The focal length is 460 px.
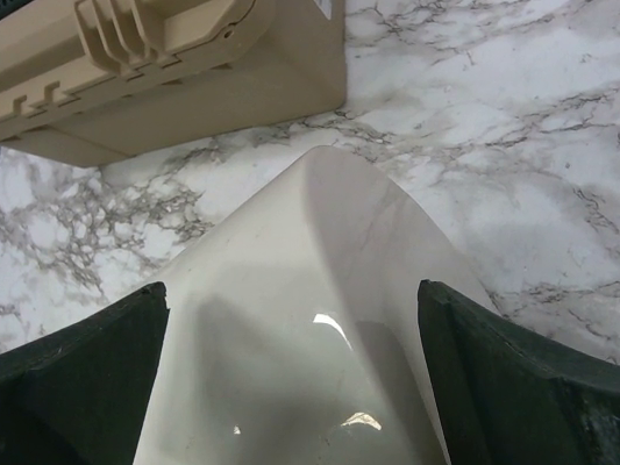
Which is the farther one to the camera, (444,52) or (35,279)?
(35,279)

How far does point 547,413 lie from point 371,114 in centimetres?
38.5

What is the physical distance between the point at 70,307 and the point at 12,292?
15.6cm

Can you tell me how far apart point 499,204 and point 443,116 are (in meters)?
0.092

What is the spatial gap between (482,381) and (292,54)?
0.311 m

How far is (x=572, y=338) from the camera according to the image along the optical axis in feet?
1.024

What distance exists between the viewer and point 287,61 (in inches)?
13.90

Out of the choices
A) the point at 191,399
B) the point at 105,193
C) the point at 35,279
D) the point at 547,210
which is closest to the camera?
the point at 191,399

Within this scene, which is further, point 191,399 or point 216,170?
point 216,170

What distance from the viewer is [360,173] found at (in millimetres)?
196

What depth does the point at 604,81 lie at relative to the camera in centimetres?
33.2

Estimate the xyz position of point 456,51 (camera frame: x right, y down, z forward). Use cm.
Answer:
(12.8, -15.8, 39.6)

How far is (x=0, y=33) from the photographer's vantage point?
0.368 meters

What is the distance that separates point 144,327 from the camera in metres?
0.128

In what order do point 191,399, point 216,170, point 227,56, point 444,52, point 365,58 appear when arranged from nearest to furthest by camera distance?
point 191,399 → point 227,56 → point 444,52 → point 365,58 → point 216,170

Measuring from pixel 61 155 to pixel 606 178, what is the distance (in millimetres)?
586

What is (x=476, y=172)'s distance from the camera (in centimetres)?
36.8

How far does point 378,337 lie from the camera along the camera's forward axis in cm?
13.2

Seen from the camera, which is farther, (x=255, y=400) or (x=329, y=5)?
(x=329, y=5)

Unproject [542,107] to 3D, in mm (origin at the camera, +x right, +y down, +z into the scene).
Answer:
(181, -97, 351)

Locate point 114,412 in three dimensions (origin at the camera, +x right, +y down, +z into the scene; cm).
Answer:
(-4.7, 4.3, 10.8)

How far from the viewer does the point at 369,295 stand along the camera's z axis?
0.142 metres

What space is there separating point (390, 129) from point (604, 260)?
0.202 metres
